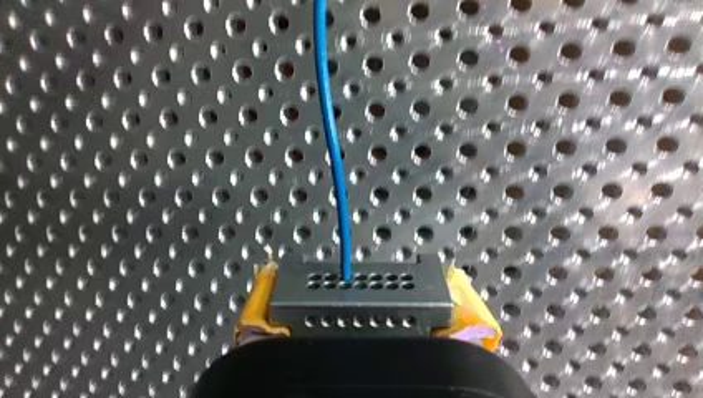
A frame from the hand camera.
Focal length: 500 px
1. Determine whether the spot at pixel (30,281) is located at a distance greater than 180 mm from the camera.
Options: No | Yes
Yes
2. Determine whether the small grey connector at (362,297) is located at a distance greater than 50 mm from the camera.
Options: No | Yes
Yes
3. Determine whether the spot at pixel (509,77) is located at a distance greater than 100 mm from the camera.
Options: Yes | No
Yes
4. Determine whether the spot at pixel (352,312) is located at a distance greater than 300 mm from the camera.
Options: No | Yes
No
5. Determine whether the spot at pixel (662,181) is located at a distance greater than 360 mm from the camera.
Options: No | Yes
No
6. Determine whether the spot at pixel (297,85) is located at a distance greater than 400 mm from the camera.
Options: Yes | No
No
